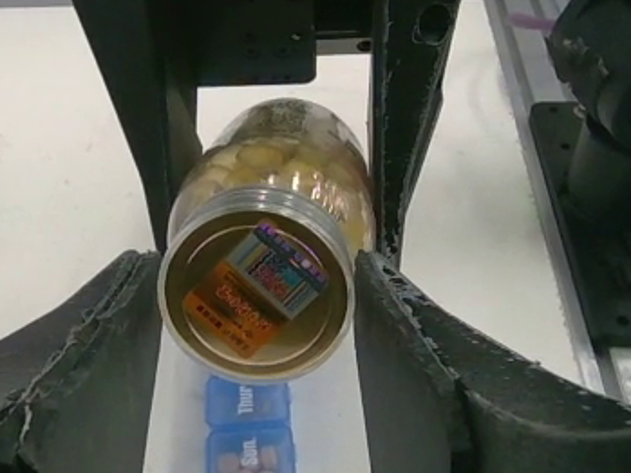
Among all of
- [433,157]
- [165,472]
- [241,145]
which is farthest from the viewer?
[433,157]

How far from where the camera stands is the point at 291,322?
0.482 feet

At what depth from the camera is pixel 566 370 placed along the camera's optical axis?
0.37 m

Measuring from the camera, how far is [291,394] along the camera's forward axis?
1.189 feet

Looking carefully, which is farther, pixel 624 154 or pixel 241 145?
pixel 624 154

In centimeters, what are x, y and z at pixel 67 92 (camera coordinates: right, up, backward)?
(-19.6, 11.3, -54.0)

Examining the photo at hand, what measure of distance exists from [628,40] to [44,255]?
1.121 feet

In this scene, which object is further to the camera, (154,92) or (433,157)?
(433,157)

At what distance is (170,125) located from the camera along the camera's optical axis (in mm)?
182

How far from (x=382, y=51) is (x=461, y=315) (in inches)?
9.85

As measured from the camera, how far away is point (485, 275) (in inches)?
16.24

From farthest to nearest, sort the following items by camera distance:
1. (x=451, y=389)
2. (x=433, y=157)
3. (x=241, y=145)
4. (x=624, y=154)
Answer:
(x=433, y=157)
(x=624, y=154)
(x=241, y=145)
(x=451, y=389)

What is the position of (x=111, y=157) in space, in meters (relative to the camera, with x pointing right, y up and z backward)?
(-0.144, 0.055, -0.486)

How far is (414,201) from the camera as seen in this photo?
45.3 centimetres

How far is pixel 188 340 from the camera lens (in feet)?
0.48

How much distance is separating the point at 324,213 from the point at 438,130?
36.7 cm

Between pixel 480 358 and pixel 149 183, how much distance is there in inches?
4.58

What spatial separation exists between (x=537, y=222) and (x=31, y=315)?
0.995ft

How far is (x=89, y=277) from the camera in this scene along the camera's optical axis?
1.360 feet

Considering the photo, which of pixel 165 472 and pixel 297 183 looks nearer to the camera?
pixel 297 183

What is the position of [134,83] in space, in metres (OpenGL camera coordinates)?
(-0.045, 0.038, -0.173)

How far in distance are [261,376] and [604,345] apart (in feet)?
0.93

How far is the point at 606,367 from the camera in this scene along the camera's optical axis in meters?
0.38
